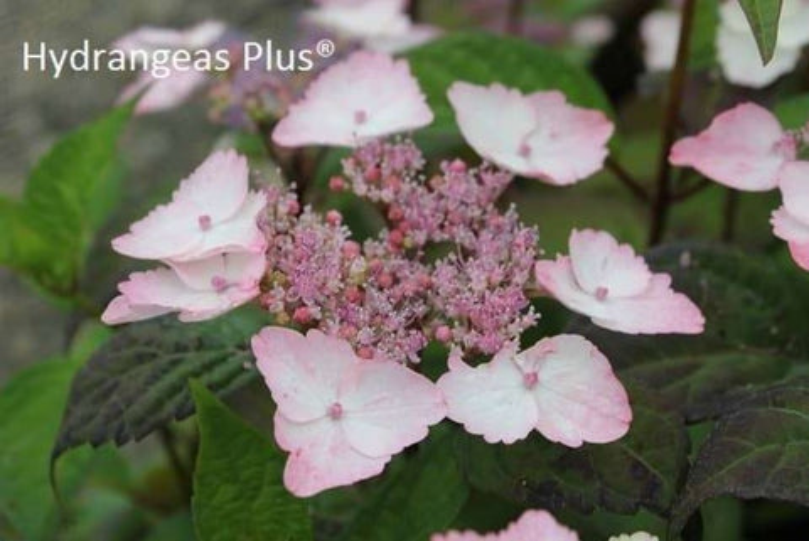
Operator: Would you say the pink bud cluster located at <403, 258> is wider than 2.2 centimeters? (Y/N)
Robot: Y
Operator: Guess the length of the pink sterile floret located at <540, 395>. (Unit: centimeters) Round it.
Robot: 3 centimeters
